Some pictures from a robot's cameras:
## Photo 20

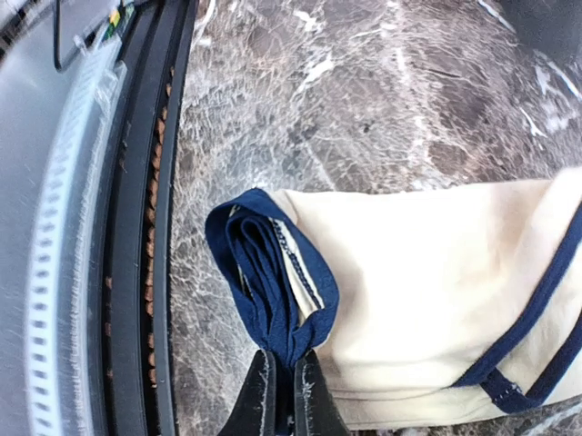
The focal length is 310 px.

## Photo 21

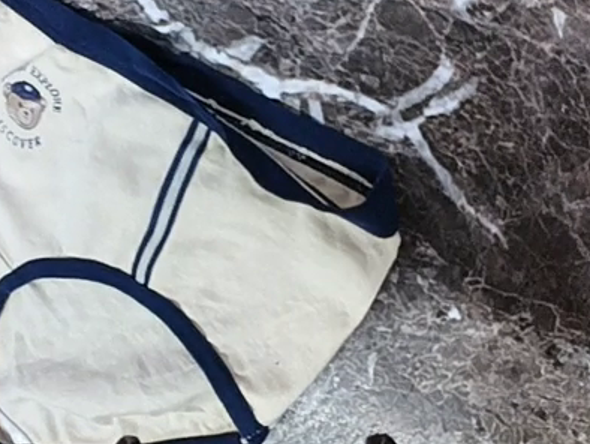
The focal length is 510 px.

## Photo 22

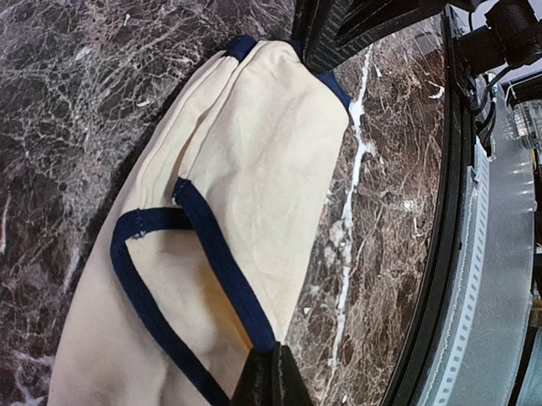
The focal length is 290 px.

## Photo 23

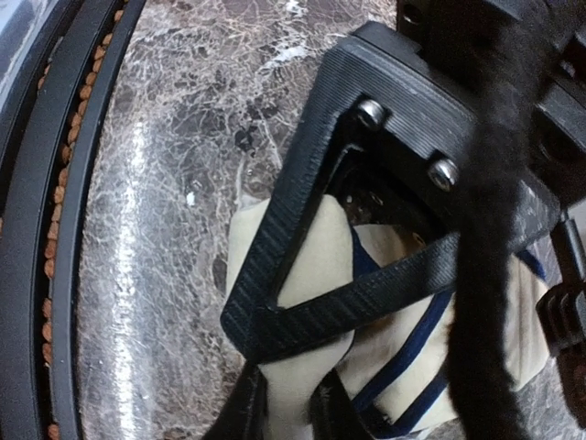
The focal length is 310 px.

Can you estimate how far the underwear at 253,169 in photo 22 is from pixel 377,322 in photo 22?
12.9 cm
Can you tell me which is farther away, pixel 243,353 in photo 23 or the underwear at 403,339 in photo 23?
the underwear at 403,339 in photo 23
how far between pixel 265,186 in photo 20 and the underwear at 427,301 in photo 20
8.2 cm
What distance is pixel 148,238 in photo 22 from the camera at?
9.6 cm
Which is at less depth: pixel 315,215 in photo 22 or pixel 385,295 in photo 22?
pixel 315,215 in photo 22
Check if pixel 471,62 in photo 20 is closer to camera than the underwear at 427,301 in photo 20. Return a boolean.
false
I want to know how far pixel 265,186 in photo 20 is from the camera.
13.6 cm
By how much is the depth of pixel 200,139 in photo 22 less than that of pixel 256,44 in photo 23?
3.3 cm
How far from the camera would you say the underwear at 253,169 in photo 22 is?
10.9 cm
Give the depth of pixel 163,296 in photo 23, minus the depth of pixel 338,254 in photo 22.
-5.2 cm
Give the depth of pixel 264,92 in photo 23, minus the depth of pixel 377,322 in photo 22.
-3.1 cm
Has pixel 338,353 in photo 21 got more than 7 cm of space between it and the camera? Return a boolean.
true
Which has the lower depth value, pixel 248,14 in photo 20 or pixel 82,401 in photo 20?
pixel 82,401 in photo 20
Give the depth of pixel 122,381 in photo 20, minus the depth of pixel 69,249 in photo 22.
3.2 cm
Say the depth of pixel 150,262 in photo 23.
10.5 cm
